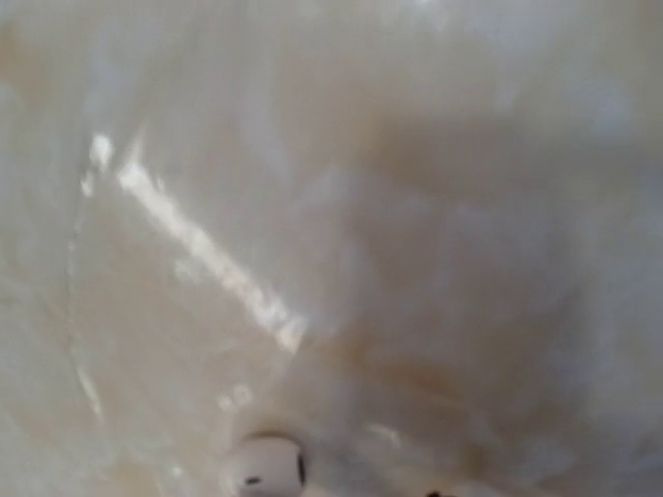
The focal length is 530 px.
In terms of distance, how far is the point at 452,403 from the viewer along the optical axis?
0.098 metres

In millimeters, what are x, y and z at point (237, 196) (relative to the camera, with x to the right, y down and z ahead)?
(-16, -10, 96)

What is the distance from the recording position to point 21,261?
11.1 cm

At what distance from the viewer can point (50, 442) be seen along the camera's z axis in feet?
0.409

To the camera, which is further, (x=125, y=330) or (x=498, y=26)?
(x=125, y=330)

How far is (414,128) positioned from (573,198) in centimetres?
2.9

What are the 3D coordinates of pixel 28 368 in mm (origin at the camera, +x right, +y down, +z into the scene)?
(-74, 30, 119)

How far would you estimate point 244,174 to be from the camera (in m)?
0.094

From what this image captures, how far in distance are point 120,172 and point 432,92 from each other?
61 mm

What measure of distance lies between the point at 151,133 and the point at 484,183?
6.1cm

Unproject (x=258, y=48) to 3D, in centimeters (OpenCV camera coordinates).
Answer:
(-1.2, -3.5, 8.7)

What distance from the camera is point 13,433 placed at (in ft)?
0.417

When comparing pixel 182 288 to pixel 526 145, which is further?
pixel 182 288

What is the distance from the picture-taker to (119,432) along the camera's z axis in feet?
0.387

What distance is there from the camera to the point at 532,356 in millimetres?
92

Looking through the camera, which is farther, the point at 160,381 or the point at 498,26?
the point at 160,381

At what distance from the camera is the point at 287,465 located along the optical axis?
104 mm

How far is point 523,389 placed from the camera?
9.4 centimetres
